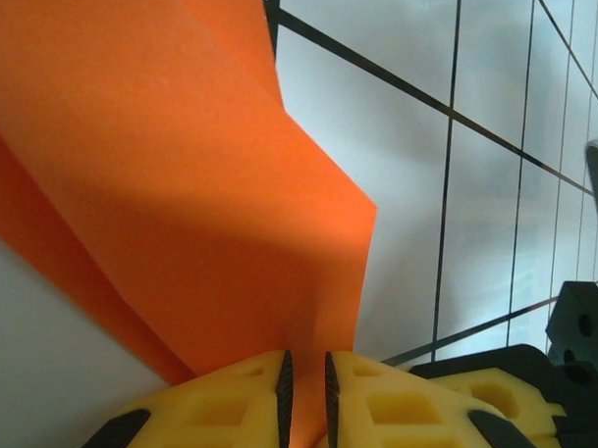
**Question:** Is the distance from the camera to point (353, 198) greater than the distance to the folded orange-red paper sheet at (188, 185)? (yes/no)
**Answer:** Yes.

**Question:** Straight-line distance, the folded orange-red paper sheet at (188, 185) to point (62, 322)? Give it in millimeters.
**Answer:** About 32 mm apart.

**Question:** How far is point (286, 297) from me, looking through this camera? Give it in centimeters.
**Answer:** About 9 cm.

